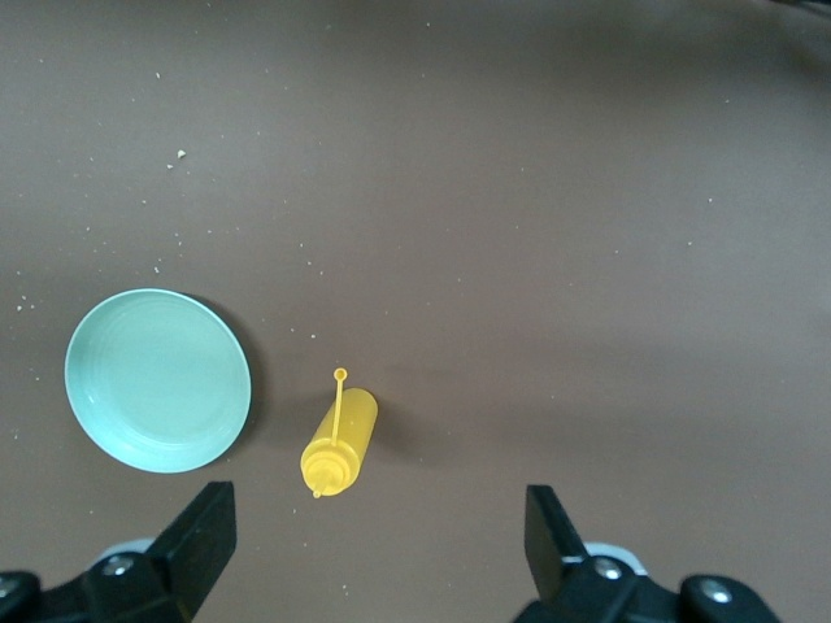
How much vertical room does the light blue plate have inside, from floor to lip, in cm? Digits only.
1.8

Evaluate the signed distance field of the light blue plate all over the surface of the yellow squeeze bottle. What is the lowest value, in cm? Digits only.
9.0

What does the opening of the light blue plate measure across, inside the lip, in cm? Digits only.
18.5

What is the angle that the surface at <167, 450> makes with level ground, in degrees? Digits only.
30

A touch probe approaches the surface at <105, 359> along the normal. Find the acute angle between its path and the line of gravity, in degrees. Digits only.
14

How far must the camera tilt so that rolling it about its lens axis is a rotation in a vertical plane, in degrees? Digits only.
81

